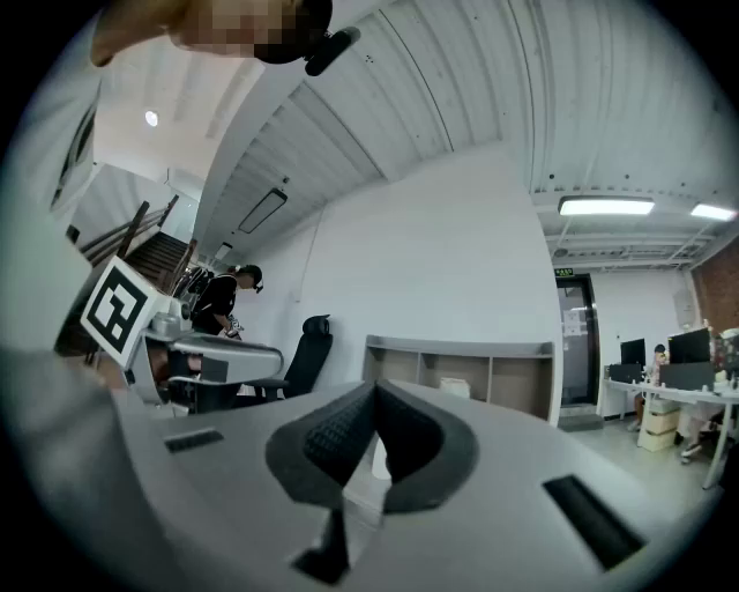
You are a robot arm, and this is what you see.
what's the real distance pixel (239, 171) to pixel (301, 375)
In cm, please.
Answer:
I'd say 231.1 cm.
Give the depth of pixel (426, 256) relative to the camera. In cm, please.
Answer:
Approximately 103.8 cm.
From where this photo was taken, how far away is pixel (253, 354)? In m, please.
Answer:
I'd estimate 0.139 m.
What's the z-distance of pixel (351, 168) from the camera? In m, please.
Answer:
I'd estimate 1.556 m.
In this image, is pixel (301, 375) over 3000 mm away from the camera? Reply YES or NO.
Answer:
NO
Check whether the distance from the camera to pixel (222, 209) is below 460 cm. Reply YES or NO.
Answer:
YES
